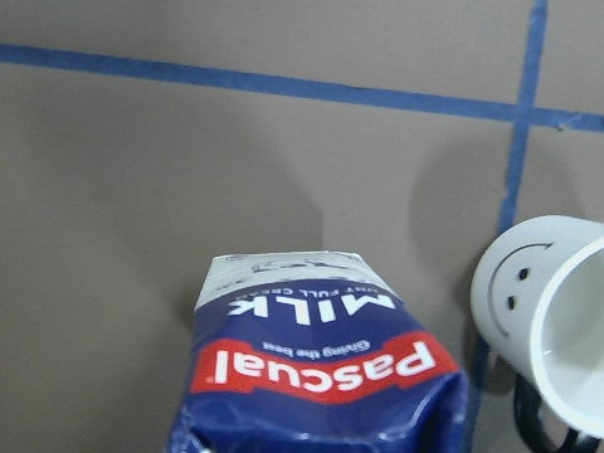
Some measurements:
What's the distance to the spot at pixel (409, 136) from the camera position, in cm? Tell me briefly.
Relative to the camera, the spot at pixel (409, 136) sits at a depth of 32.9cm.
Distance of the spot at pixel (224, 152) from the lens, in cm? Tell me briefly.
Looking through the camera, the spot at pixel (224, 152) is about 32.1cm away.
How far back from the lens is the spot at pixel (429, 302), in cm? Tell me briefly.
Measured from the camera, the spot at pixel (429, 302) is 34.2cm away.
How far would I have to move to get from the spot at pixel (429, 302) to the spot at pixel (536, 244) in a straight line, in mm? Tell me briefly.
distance from the spot at pixel (429, 302) to the spot at pixel (536, 244) is roughly 74mm
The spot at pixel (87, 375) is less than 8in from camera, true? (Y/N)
N
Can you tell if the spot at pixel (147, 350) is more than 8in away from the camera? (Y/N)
Y
